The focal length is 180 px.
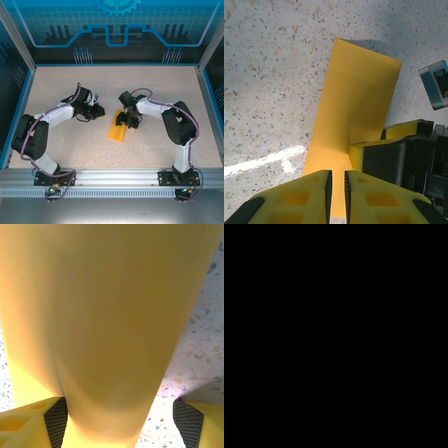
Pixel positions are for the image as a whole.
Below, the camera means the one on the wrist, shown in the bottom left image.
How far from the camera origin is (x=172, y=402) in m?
0.087

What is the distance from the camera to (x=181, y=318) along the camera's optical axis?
0.066 meters

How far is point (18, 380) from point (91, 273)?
8.9 cm

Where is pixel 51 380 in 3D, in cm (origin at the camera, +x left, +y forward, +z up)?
(3.4, 10.5, -2.6)

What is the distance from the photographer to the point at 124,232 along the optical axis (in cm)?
5.8

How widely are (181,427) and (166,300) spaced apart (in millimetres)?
66

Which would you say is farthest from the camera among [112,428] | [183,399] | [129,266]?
[112,428]

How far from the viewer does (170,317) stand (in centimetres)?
6.7

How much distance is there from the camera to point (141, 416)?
9.8 cm

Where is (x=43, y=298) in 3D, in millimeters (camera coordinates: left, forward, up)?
(30, 81, 16)

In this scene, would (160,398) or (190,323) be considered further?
(160,398)

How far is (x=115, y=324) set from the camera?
0.074 metres

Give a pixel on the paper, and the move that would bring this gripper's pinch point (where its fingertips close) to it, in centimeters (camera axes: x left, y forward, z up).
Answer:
(102,308), offset (1.0, -2.0, 4.7)

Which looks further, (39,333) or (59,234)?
(39,333)

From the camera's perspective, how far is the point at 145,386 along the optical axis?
86 millimetres

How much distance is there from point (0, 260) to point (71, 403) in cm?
8.0

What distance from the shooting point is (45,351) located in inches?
3.75

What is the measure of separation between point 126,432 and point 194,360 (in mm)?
63
